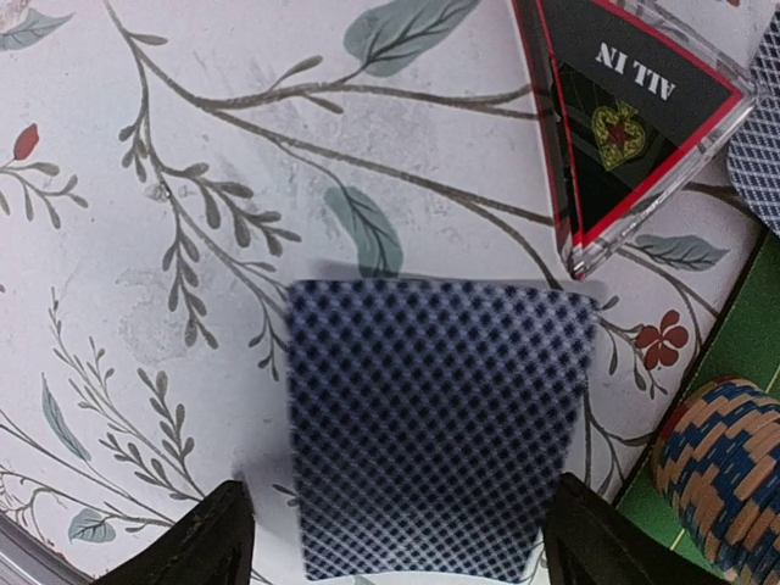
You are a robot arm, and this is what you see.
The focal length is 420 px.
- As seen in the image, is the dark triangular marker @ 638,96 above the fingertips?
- yes
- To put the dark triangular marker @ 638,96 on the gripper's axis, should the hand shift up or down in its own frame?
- up
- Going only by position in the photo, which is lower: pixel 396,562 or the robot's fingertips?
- pixel 396,562
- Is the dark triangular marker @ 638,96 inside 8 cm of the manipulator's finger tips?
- no
